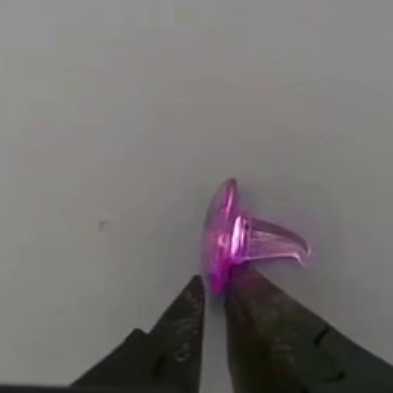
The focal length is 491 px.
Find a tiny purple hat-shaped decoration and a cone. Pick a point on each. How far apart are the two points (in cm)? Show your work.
Tiny purple hat-shaped decoration: at (248, 238), depth ≈ 10.3 cm
Cone: at (278, 245), depth ≈ 10.3 cm
Offset in the image plane ≈ 0.6 cm
Depth offset = 10.3 − 10.3 = 0.0 cm
Straight-line distance = √(offset in the image plane² + depth offset²) = √(0.6² + 0.0²) = 0.6 cm
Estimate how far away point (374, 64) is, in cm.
10.1
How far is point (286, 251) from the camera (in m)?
0.102
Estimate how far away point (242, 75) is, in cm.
10.6
